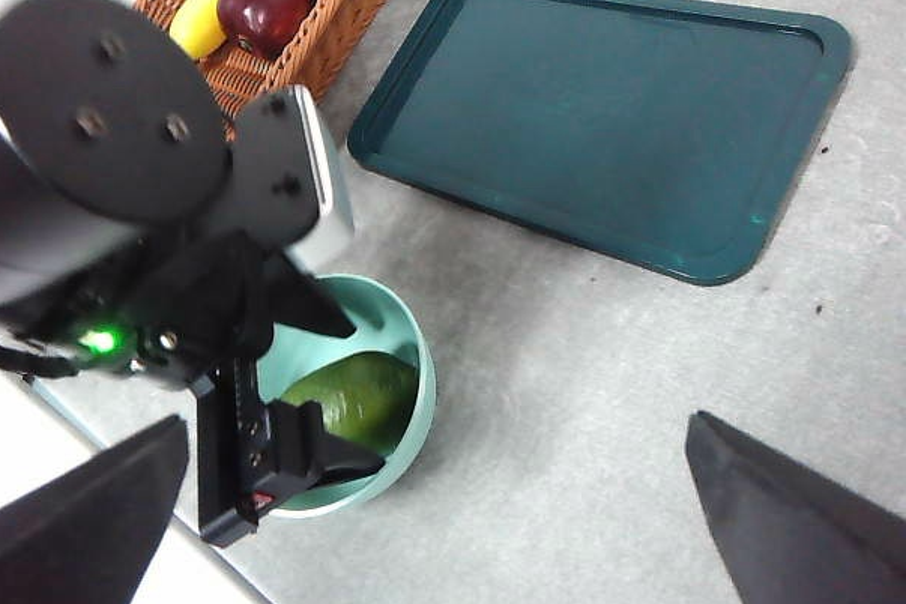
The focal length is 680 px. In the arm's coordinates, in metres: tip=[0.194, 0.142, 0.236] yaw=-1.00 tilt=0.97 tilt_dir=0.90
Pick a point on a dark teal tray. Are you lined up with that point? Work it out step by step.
Dark teal tray: pixel (637, 126)
Spot straight below the gripper: (644, 569)
Gap right in the picture: about 0.032 m
Gap up in the picture: about 0.224 m
Picture right, in the arm's axes = (cos(yaw), sin(yaw)) = (cos(-1.00), sin(-1.00)) = (0.540, -0.841)
Picture up, in the arm's axes = (-sin(yaw), cos(yaw)) = (0.841, 0.540)
Move = gap right * picture right + gap up * picture up = 0.032 * (0.540, -0.841) + 0.224 * (0.841, 0.540) = (0.206, 0.094) m
Target = tip + move = (0.194, 0.142) + (0.206, 0.094) = (0.400, 0.236) m
Distance to move = sqrt(0.206^2 + 0.094^2) = 0.226 m
Lined up (within 0.02 m)? 0.226 >= 0.02, so no
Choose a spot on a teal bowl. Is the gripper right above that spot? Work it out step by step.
Teal bowl: pixel (386, 326)
Spot straight below the gripper: (644, 569)
Gap right in the picture: about -0.111 m
Gap up in the picture: about 0.119 m
Picture right, in the arm's axes = (cos(yaw), sin(yaw)) = (cos(-1.00), sin(-1.00)) = (0.540, -0.841)
Picture up, in the arm's axes = (-sin(yaw), cos(yaw)) = (0.841, 0.540)
Move = gap right * picture right + gap up * picture up = -0.111 * (0.540, -0.841) + 0.119 * (0.841, 0.540) = (0.040, 0.158) m
Target = tip + move = (0.194, 0.142) + (0.040, 0.158) = (0.234, 0.300) m
Distance to move = sqrt(0.040^2 + 0.158^2) = 0.163 m
Lined up (within 0.02 m)? 0.163 >= 0.02, so no
